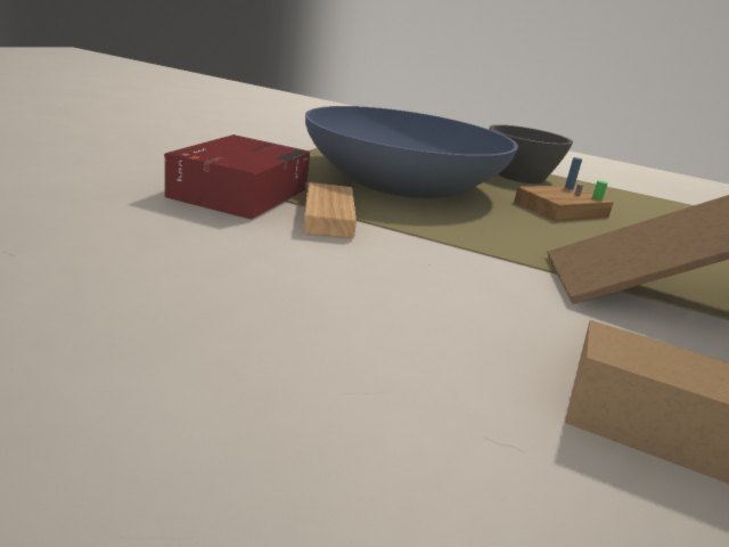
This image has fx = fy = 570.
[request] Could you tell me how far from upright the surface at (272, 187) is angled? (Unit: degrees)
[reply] 0
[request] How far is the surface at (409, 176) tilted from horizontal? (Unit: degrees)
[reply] 49
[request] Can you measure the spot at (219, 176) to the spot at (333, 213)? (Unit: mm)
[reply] 77
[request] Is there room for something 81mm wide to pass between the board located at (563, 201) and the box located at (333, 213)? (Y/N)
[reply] Y.
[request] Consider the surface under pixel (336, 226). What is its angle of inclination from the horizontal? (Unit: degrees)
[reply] 89
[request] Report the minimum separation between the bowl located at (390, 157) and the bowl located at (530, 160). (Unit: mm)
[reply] 17
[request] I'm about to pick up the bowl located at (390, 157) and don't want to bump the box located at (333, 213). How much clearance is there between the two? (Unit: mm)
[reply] 19
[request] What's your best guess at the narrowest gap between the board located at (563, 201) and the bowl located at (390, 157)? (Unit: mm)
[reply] 21
